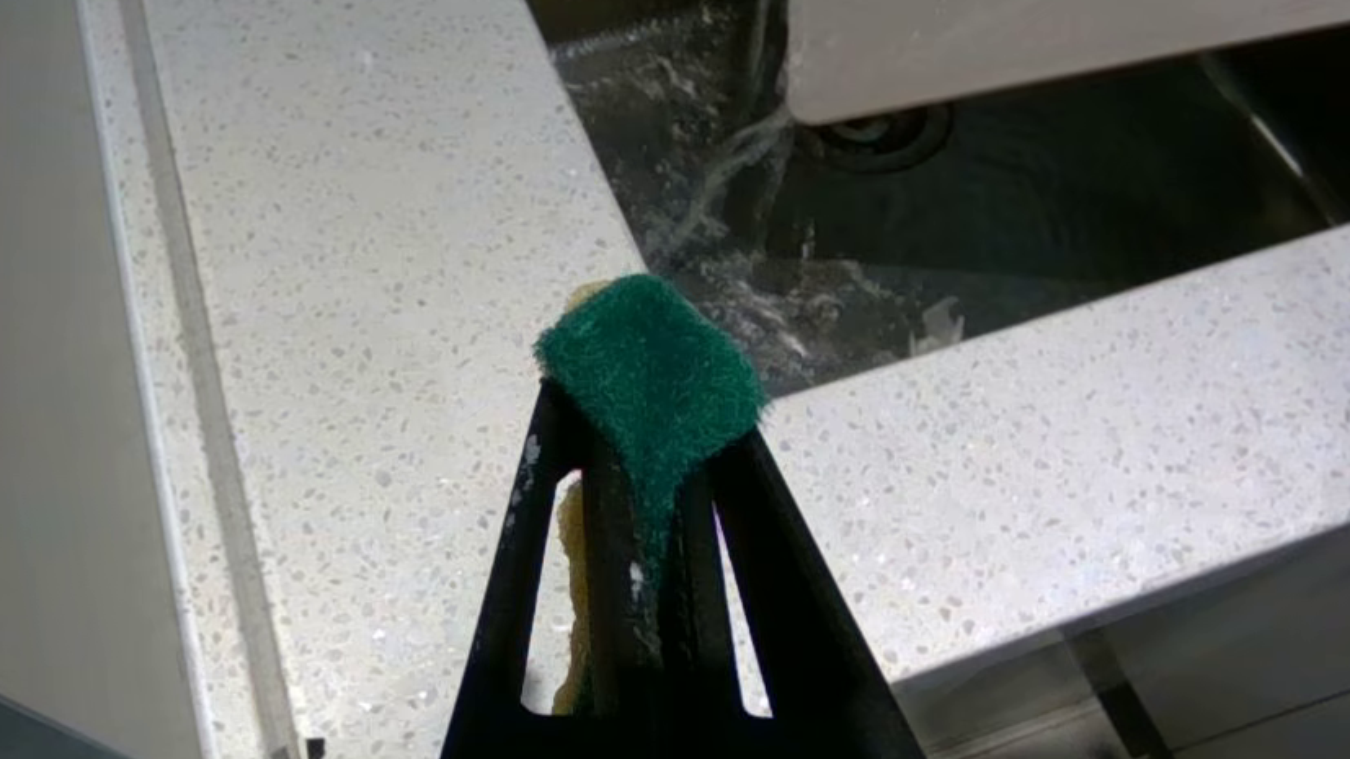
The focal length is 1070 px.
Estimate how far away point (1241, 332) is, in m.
0.36
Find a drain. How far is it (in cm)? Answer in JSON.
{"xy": [879, 144], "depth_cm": 70.4}
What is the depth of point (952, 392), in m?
0.35
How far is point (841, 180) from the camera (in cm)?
68.7
